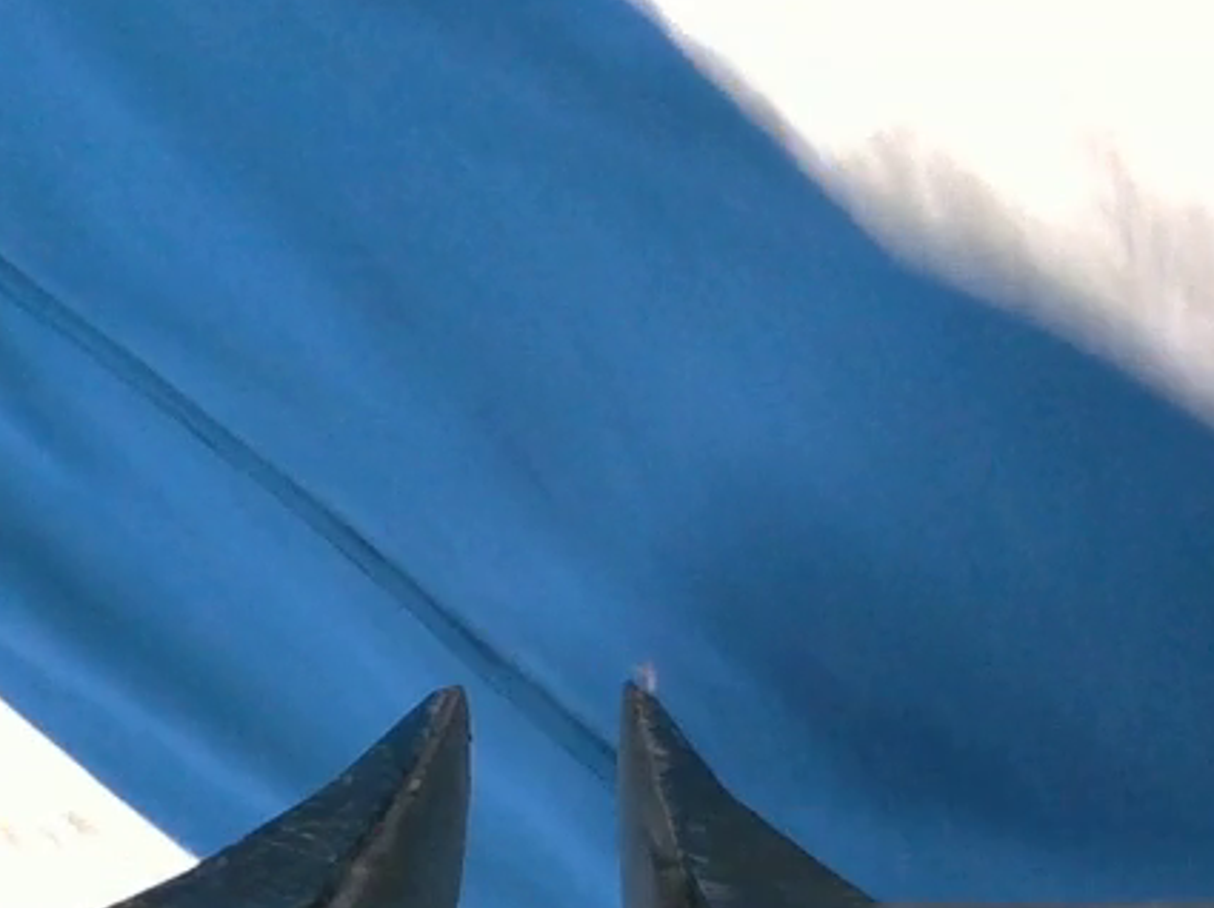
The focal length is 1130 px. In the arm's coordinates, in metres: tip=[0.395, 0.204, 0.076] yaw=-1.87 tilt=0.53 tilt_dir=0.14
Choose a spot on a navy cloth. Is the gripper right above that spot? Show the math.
Navy cloth: pixel (267, 312)
Where the gripper would land: (625, 569)
Error right in the image ≈ -0.060 m
Error up in the image ≈ 0.043 m
Image right, in the arm's axes = (cos(yaw), sin(yaw)) = (cos(-1.87), sin(-1.87)) = (-0.295, -0.956)
Image up, in the arm's axes = (-sin(yaw), cos(yaw)) = (0.956, -0.295)
Move = error right × image right + error up × image up = -0.060 × (-0.295, -0.956) + 0.043 × (0.956, -0.295) = (0.059, 0.045) m
Goal = tip + move = (0.395, 0.204) + (0.059, 0.045) = (0.454, 0.249) m
Distance to move = √(0.059² + 0.045²) = 0.074 m
Lined up (within 0.02 m)? 0.074 ≥ 0.02, so no
